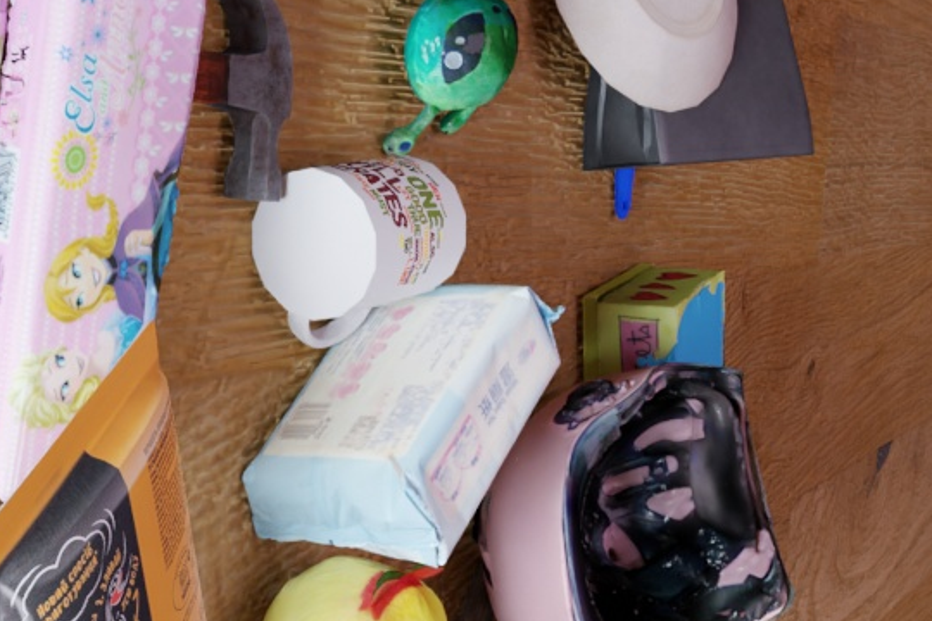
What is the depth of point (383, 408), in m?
0.810
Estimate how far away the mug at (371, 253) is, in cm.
82.2
